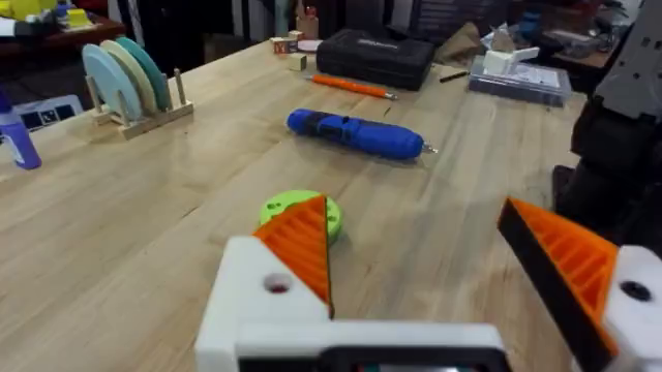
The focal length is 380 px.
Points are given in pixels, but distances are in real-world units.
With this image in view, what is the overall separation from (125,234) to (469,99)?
655mm

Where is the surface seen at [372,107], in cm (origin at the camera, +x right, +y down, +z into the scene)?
(8.3, -15.1, 69.6)

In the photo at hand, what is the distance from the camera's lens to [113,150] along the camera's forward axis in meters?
0.527

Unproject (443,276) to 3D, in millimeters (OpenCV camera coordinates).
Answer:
(115, 87, 378)

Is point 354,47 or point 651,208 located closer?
point 651,208

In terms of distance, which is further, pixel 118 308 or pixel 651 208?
pixel 651 208

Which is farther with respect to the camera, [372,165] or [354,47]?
[354,47]

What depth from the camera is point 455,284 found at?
37.0 centimetres

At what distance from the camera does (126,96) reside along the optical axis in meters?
0.529

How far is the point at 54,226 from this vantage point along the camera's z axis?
0.398 meters

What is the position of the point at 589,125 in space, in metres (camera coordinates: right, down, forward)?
(0.266, -0.066, 0.384)

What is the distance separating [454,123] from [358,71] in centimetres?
24.4

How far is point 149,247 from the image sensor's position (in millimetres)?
383

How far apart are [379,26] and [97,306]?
5.881 ft

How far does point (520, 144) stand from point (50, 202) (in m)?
0.667

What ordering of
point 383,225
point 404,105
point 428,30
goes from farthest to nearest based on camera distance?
point 428,30 > point 404,105 > point 383,225

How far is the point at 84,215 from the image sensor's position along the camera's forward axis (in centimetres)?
41.6

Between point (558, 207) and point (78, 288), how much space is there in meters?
0.531

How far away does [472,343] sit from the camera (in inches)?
3.99

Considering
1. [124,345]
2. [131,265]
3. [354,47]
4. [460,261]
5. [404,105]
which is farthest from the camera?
[354,47]

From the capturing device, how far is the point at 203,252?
0.382 meters

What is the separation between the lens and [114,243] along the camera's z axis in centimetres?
38.5

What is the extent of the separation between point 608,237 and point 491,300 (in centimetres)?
17.4
